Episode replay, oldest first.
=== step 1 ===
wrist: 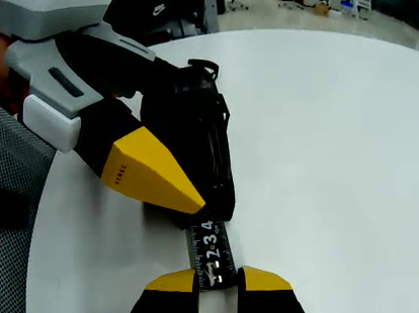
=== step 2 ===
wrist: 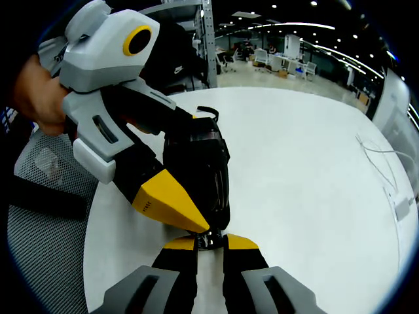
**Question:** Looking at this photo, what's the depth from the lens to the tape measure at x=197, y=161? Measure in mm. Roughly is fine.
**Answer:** 84 millimeters

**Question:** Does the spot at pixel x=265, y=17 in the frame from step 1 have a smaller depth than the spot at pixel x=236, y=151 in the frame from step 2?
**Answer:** no

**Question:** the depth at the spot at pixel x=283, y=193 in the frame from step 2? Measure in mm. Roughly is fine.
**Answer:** 151 millimeters

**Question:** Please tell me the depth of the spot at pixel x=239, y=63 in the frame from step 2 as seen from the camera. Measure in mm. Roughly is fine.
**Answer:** 3595 millimeters

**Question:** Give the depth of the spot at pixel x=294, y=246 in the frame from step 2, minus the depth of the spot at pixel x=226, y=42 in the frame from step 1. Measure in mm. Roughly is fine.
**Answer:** -243 millimeters

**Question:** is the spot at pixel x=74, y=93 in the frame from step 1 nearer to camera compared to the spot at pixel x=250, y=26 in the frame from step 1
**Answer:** yes

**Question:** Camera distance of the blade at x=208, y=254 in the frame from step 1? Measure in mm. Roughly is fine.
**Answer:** 118 millimeters

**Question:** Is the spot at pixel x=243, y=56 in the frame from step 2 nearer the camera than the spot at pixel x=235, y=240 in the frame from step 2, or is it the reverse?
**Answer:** the spot at pixel x=235, y=240 in the frame from step 2

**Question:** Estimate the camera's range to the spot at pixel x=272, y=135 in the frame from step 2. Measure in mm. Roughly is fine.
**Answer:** 217 millimeters

